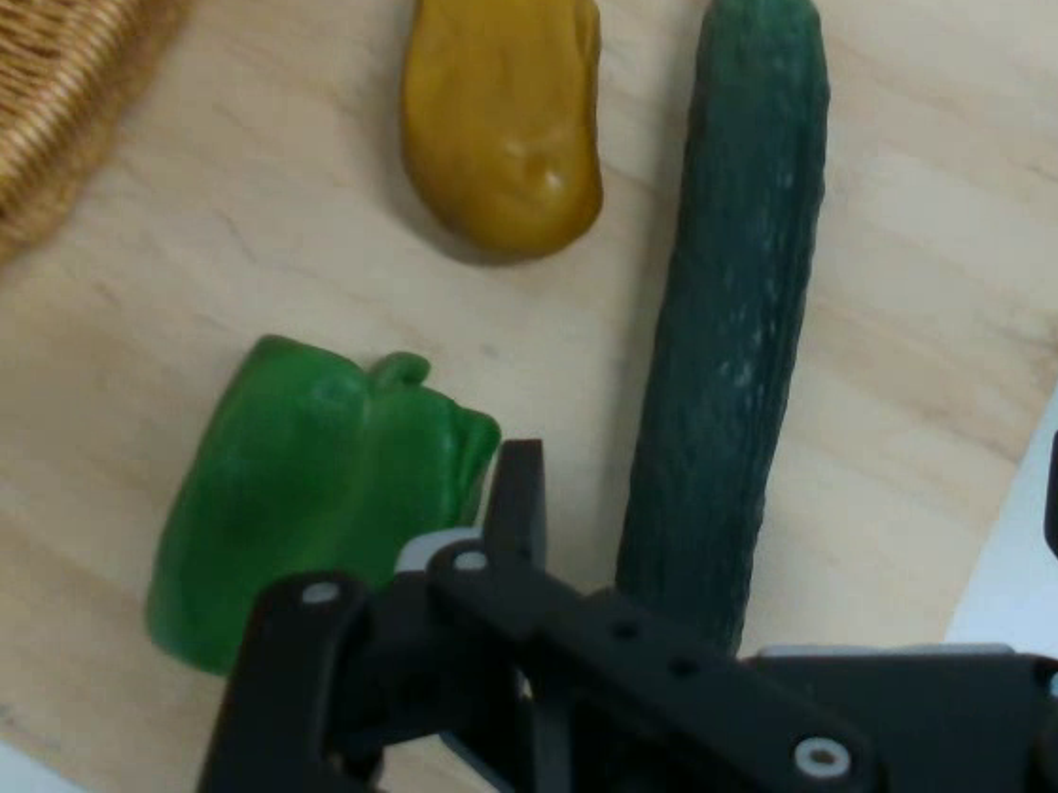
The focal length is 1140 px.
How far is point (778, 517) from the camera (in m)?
0.32
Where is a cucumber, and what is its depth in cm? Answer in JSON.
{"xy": [729, 320], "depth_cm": 29.1}
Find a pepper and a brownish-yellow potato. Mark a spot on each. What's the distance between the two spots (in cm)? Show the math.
Pepper: at (305, 491), depth ≈ 24.7 cm
Brownish-yellow potato: at (502, 95), depth ≈ 29.1 cm
Gap in the image plane ≈ 10.2 cm
Depth gap = 29.1 - 24.7 = 4.4 cm
Distance = √(gap in the image plane² + depth gap²) = √(10.2² + 4.4²) = 11.1 cm
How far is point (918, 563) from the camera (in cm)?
31.6
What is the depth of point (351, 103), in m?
0.34
